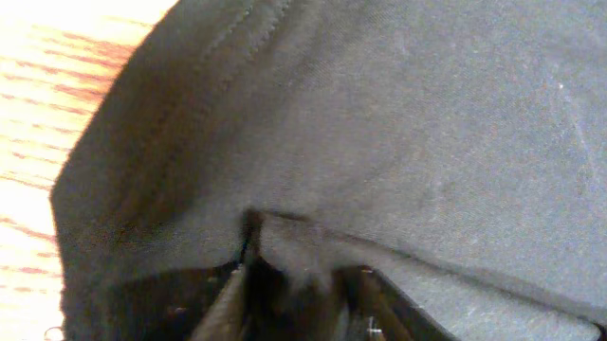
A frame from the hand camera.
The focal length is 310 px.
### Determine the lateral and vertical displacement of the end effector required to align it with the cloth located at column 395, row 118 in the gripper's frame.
31 mm right, 43 mm up.

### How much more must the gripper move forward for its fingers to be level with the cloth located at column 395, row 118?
30 mm.

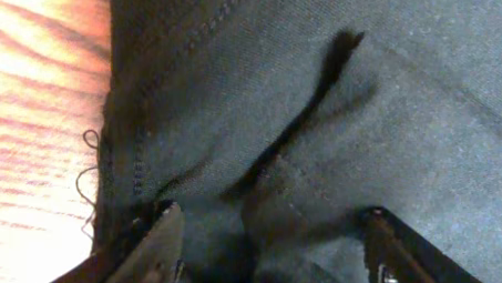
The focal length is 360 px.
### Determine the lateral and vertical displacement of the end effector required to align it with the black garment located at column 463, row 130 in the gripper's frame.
53 mm right, 19 mm up.

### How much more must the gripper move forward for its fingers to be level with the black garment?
15 mm.

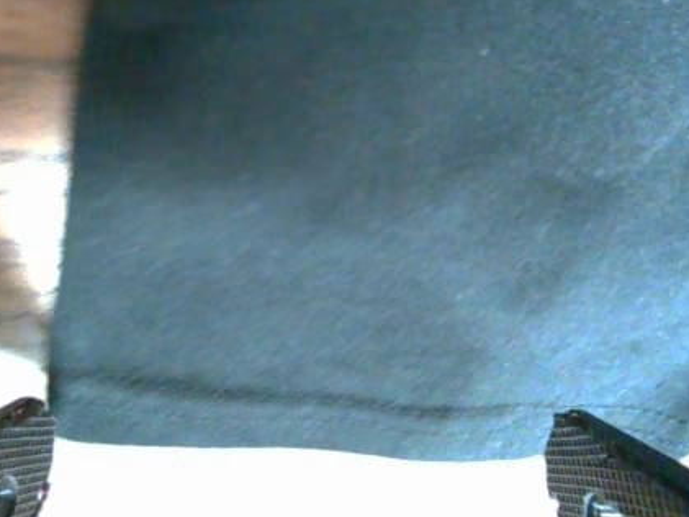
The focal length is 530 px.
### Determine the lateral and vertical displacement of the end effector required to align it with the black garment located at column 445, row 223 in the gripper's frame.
27 mm right, 32 mm up.

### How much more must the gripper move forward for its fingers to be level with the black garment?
19 mm.

